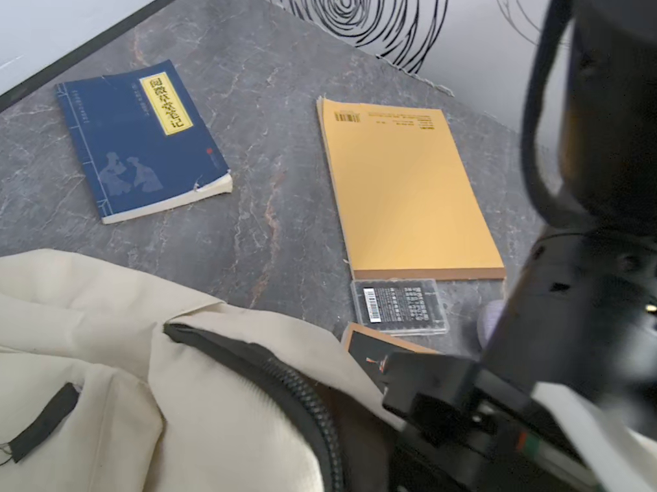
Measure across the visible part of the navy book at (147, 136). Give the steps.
Physical span ≈ 12.8 cm
Edge pixels: (80, 161), (200, 117)
Span in the image = sqrt((200 - 80)^2 + (161 - 117)^2) = 128 px
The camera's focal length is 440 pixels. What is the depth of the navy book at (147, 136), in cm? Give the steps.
Depth = focal length * physical span / span in the image = 440 * 12.8 / 128 = 44.0 cm
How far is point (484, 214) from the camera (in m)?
0.52
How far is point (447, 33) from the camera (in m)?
0.63
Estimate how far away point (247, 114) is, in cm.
52.4
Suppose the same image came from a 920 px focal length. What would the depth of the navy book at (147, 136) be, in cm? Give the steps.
Depth = focal length * physical span / span in the image = 920 * 12.8 / 128 = 92.0 cm
